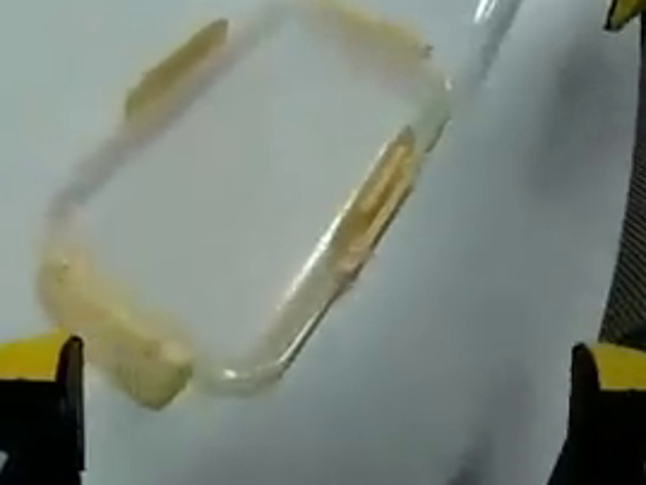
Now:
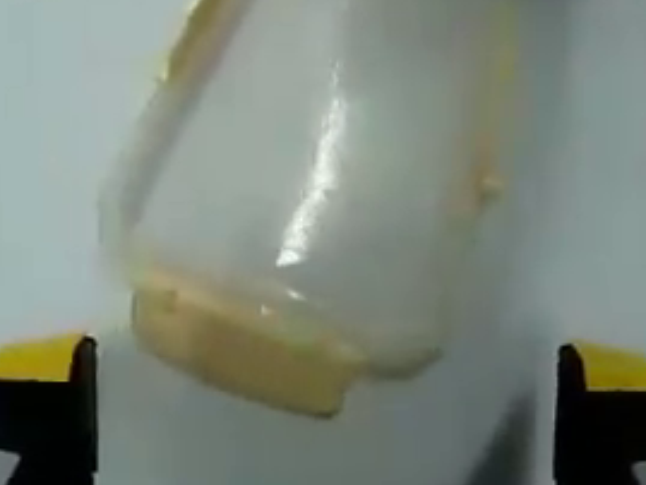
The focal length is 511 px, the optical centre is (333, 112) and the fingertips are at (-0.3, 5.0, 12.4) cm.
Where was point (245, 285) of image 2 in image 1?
[126, 285]
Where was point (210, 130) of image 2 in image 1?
[146, 167]
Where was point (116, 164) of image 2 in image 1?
[68, 172]
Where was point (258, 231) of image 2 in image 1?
[151, 249]
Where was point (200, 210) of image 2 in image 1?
[114, 223]
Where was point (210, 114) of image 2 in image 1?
[151, 154]
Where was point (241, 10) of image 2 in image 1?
[209, 80]
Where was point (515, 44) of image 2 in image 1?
[432, 163]
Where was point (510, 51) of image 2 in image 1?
[424, 165]
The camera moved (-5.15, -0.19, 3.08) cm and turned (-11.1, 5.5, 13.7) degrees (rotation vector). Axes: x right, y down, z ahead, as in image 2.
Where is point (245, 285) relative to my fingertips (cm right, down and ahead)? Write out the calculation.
Match in image 1: (126, 285)
Lens distortion: too large to triangulate
Depth ≈ 14.0 cm
Right of the camera ≈ -2.5 cm
Down from the camera ≈ 5.0 cm
From the fingertips = (right, down, depth) - fingertips = (-2.5, 5.0, 14.0) - (-0.3, 5.0, 12.4) = (-2.2, 0.0, 1.6) cm
Would the fingertips close on that exact spot? no
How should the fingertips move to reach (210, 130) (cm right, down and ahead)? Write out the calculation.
Match in image 1: (146, 167)
Lens distortion: small
Without the rotation = (146, 167) rotated by (11.1, -5.5, -13.7) degrees = (98, 119)
Shift in x = 98 - 210 = -112 px
Pixels from centre = 98 - 333 = -235 px
Depth = (focal length · move right - pixels from centre · move ahead) / shift = (511 · (-5.15) - (-235) · 3.08) / (-112) = (-2631.65 - (-723.8)) / (-112) = -1907.85 / (-112) = 17.0 cm
Right of the camera = (x - centre x) · depth / focal length = (210 - 333) · 17.0 / 511 = -4.1 cm
Down from the camera = (y - centre y) · depth / focal length = (130 - 112) · 17.0 / 511 = 0.6 cm
From the fingertips = (right, down, depth) - fingertips = (-4.1, 0.6, 17.0) - (-0.3, 5.0, 12.4) = (-3.8, -4.4, 4.6) cm
Would the fingertips close on that exact spot? no
